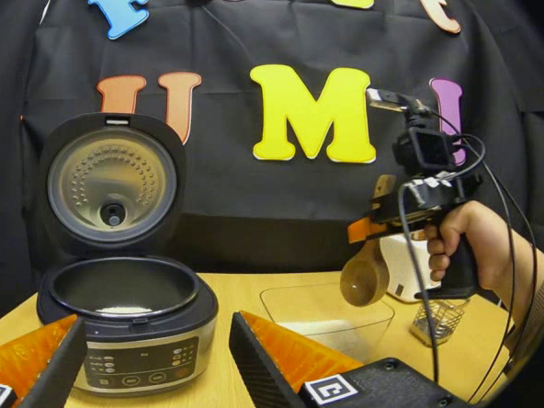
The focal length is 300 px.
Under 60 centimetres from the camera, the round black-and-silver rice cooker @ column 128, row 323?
Yes.

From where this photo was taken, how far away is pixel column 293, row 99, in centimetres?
That's 73.1 centimetres.

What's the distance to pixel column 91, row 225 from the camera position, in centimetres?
It's roughly 36.8 centimetres from the lens.

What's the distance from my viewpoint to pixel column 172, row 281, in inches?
That's 15.1 inches.

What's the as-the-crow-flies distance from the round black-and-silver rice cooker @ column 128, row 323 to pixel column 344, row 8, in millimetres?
roughly 1022 millimetres

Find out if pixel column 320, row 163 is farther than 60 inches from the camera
No.

